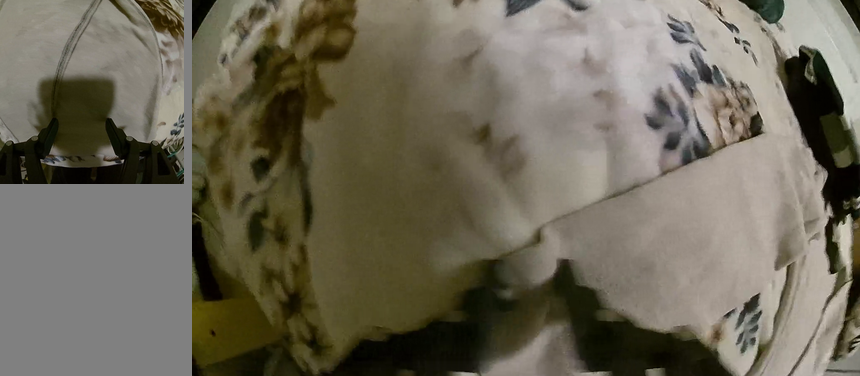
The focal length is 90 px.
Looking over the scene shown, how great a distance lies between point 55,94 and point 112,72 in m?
0.077

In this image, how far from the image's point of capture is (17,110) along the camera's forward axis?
0.119 meters

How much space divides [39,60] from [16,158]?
113mm

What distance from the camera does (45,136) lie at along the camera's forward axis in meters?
0.073

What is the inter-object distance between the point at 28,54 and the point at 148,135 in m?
0.238

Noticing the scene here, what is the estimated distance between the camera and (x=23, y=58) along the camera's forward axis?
96 millimetres

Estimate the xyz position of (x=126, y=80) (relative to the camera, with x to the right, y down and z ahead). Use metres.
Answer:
(0.043, -0.015, 0.112)

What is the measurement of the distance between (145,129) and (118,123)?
0.059 metres

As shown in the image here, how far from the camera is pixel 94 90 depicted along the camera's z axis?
4.51 inches

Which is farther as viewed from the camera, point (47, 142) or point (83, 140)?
point (83, 140)

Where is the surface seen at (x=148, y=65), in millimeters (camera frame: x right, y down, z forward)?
(78, -37, 105)

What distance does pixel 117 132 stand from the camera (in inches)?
3.47

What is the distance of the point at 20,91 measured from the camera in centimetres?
11.0

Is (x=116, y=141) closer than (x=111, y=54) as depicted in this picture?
Yes

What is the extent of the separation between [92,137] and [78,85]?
0.085 meters

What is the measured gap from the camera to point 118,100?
12.0cm

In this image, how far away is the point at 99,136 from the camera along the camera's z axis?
13.6cm

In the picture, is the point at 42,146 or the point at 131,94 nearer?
the point at 42,146

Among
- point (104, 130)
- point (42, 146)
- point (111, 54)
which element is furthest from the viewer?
point (104, 130)

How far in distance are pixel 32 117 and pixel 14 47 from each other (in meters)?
0.115

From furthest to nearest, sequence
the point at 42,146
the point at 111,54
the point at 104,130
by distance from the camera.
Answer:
the point at 104,130 > the point at 111,54 > the point at 42,146

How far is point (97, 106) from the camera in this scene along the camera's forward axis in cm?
12.1

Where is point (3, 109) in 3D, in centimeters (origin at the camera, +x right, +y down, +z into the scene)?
(-17.1, 3.3, 11.7)
